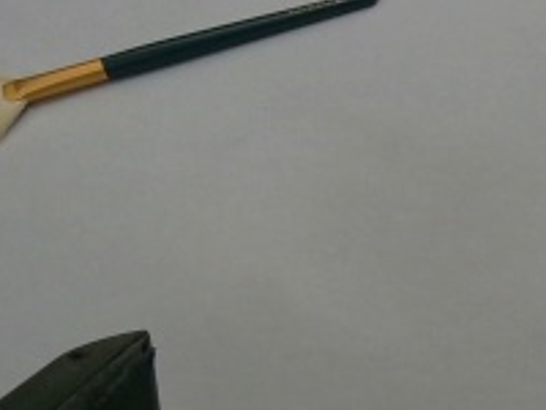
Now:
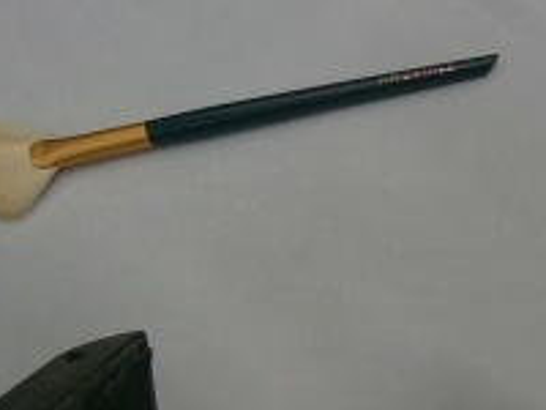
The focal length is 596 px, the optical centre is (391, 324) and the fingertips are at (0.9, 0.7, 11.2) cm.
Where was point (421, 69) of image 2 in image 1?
[321, 2]
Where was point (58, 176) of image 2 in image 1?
[28, 108]
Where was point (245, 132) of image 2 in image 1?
[185, 64]
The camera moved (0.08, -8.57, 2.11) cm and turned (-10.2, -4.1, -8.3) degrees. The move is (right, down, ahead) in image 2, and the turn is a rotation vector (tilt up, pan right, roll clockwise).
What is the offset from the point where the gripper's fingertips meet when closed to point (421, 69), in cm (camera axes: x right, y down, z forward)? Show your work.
In image 1: (321, 2)
Lens distortion: small
Corrected for the turn = (321, 2) rotated by (10.2, 4.1, 8.3) degrees = (419, -154)
Shift in y = -154 - 69 = -223 px
Pixels from centre = -154 - 324 = -478 px
Depth = (focal length × move down - pixels from centre × move ahead) / shift = (596 × (-8.57) - (-478) × 2.11) / (-223) = (-5107.72 - (-1008.58)) / (-223) = -4099.14 / (-223) = 18.4 cm
Right of the camera = (x - centre x) × depth / focal length = (421 - 391) × 18.4 / 596 = 0.9 cm
Down from the camera = (y - centre y) × depth / focal length = (69 - 324) × 18.4 / 596 = -7.9 cm
From the fingertips = (right, down, depth) - fingertips = (0.9, -7.9, 18.4) - (0.9, 0.7, 11.2) = (0.0, -8.6, 7.2) cm
Between the fingers? no
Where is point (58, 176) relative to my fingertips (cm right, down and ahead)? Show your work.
In image 1: (28, 108)
Lens distortion: small
Corrected for the turn = (28, 108) rotated by (10.2, 4.1, 8.3) degrees = (98, -62)
Shift in y = -62 - 176 = -238 px
Pixels from centre = -62 - 324 = -386 px
Depth = (focal length × move down - pixels from centre × move ahead) / shift = (596 × (-8.57) - (-386) × 2.11) / (-238) = (-5107.72 - (-814.46)) / (-238) = -4293.26 / (-238) = 18.0 cm
Right of the camera = (x - centre x) × depth / focal length = (58 - 391) × 18.0 / 596 = -10.1 cm
Down from the camera = (y - centre y) × depth / focal length = (176 - 324) × 18.0 / 596 = -4.5 cm
From the fingertips = (right, down, depth) - fingertips = (-10.1, -4.5, 18.0) - (0.9, 0.7, 11.2) = (-11.0, -5.2, 6.8) cm
Between the fingers? no
